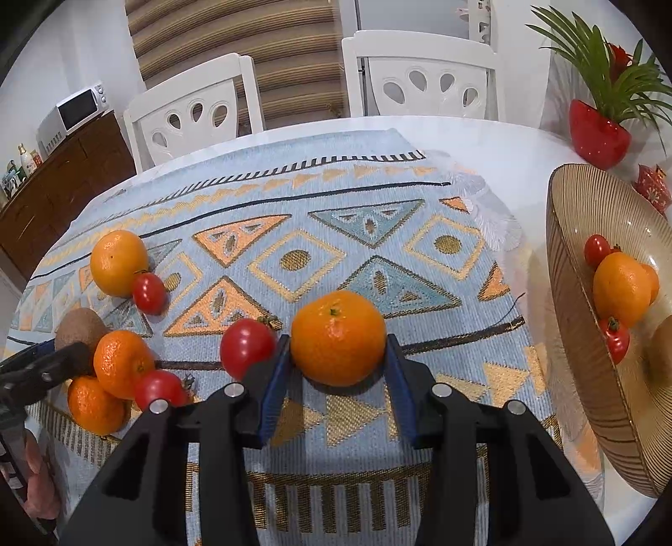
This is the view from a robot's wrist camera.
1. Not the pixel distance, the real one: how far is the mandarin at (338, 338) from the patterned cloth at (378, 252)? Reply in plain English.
Just about 7.7 cm.
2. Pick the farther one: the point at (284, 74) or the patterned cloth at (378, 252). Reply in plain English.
The point at (284, 74) is further.
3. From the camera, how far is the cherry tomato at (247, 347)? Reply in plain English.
Depth: 11.1 cm.
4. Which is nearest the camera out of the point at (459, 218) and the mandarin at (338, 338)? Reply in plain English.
The nearer one is the mandarin at (338, 338).
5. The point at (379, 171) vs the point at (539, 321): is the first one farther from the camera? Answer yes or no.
yes
